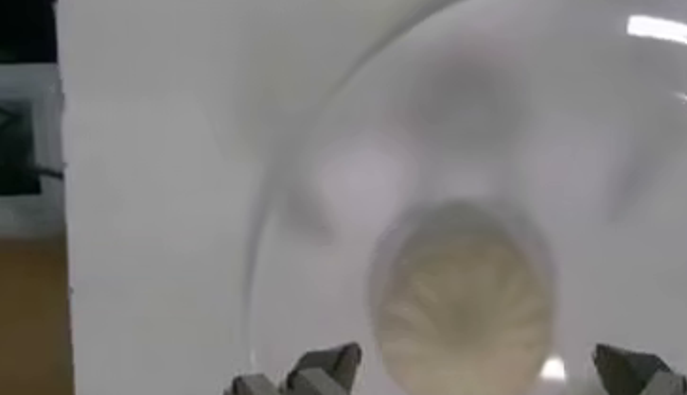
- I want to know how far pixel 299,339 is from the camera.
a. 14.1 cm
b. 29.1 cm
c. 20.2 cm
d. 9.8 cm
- b
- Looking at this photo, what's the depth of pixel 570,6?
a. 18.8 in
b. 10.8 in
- b
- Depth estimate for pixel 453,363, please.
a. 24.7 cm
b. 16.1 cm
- a
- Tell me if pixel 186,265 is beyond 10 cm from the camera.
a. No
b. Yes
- b
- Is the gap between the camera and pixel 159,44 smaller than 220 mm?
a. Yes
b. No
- b
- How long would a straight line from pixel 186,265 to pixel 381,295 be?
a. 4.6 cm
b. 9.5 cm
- b
